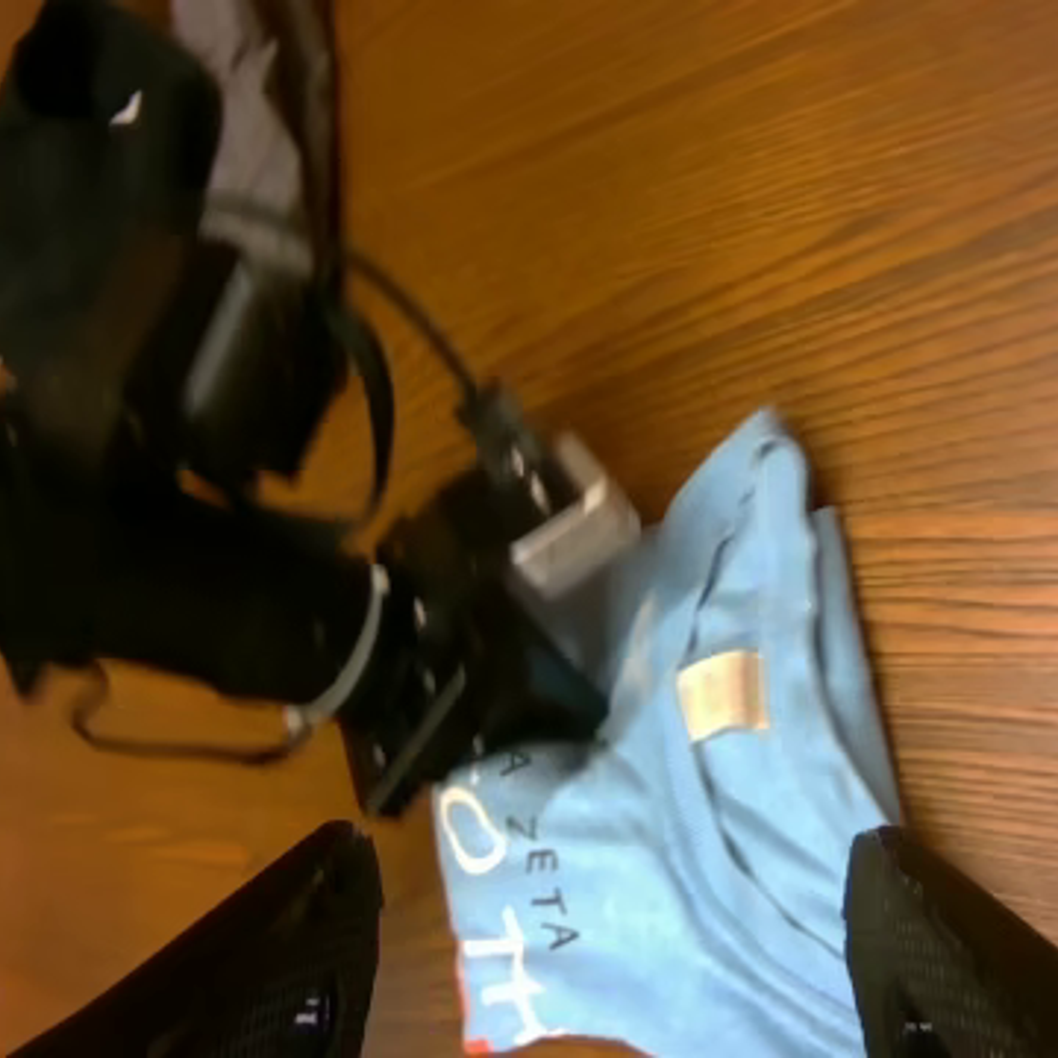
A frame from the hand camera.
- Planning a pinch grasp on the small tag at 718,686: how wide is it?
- The real-world width of the small tag at 718,686 is close to 1.2 inches.
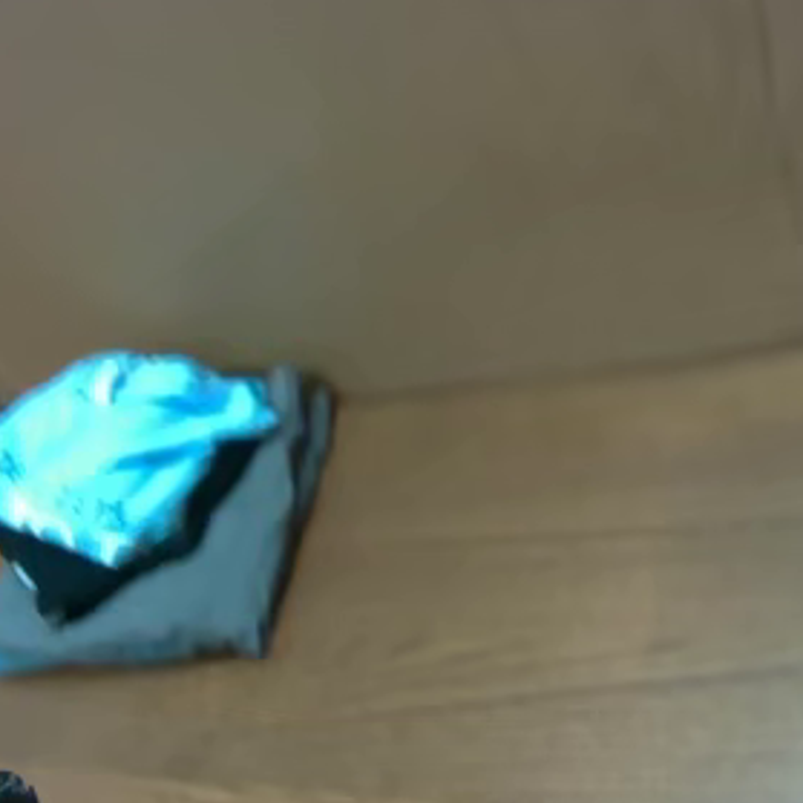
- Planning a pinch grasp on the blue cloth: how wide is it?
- The real-world width of the blue cloth is close to 7.2 inches.
